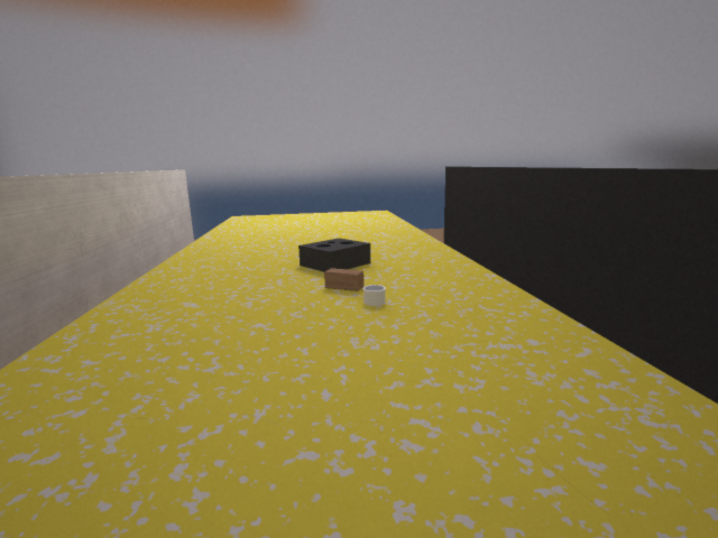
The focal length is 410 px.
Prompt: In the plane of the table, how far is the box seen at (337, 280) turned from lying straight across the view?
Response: around 22°

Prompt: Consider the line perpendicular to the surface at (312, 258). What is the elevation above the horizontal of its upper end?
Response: around 0°

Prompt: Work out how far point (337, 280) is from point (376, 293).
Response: around 0.10m

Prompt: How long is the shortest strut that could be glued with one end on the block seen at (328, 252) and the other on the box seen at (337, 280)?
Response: around 0.06m

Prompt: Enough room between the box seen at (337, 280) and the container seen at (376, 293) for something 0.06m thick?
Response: no

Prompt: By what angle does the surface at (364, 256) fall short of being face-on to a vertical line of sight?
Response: around 90°

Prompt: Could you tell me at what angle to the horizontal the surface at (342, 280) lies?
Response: around 90°

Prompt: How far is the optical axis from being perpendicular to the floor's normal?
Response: around 14°

